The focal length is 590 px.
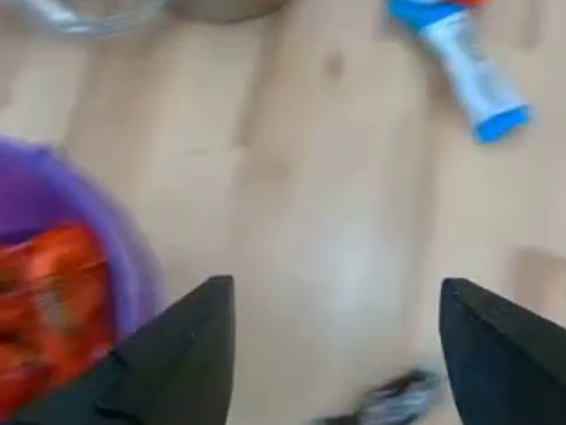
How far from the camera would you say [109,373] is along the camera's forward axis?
6.9cm

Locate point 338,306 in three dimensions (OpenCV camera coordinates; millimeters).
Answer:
(32, 53, 337)

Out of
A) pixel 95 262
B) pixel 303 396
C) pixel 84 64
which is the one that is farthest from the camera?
pixel 84 64

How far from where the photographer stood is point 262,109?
354 mm

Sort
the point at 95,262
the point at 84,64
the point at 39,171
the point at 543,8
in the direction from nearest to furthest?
the point at 39,171
the point at 95,262
the point at 84,64
the point at 543,8

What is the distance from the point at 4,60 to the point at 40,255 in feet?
0.475

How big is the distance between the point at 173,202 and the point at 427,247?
0.151 m

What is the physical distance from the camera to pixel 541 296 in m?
0.348

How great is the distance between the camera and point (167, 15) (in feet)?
1.180

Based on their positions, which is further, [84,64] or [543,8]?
[543,8]

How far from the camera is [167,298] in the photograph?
12.97 inches

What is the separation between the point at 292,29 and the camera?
365 mm

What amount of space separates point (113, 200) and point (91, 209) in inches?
4.67

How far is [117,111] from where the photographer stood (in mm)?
346

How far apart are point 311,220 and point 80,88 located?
15.7cm

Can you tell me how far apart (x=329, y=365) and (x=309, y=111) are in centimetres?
14.9

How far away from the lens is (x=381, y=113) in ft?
1.182

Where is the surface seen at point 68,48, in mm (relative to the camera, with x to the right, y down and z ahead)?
(-129, -99, 351)

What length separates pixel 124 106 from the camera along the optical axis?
34.7 cm

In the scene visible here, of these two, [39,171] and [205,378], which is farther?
[39,171]

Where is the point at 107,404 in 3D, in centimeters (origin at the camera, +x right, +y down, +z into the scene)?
(-1.8, 2.0, 6.2)

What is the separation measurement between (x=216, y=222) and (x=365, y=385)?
0.408 ft

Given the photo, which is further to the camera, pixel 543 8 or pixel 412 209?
pixel 543 8
